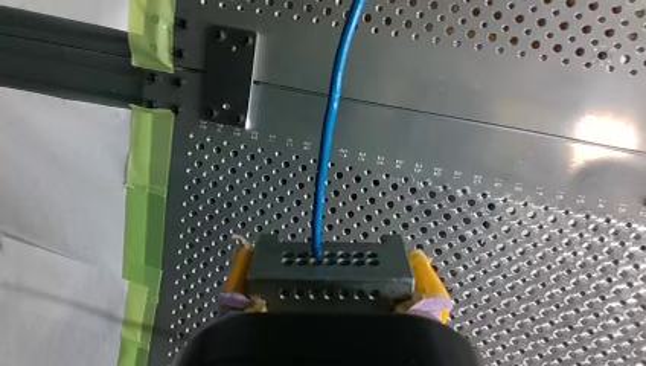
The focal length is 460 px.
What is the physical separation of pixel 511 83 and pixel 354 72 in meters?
0.152

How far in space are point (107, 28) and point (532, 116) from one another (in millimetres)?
457

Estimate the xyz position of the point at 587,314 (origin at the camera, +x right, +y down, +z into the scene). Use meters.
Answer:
(0.273, 0.124, 0.479)

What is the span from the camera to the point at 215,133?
0.507m

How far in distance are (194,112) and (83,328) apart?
1.107 ft

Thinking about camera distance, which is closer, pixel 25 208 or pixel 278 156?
pixel 278 156

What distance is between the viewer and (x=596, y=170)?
1.460ft

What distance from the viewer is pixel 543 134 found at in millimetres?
448

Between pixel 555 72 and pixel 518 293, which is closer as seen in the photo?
pixel 555 72

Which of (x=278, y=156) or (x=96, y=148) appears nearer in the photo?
(x=278, y=156)

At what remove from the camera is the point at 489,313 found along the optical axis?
1.631 feet

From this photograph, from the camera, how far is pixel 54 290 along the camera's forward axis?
0.606m

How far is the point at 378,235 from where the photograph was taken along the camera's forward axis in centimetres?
50.0

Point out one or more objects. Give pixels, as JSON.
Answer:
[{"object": "connector", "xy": [328, 269]}]

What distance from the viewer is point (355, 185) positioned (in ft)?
1.613

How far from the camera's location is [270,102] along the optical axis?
0.488 meters

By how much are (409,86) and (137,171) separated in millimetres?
322

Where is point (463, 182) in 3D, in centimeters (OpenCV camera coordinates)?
(14.3, -1.4, 47.1)
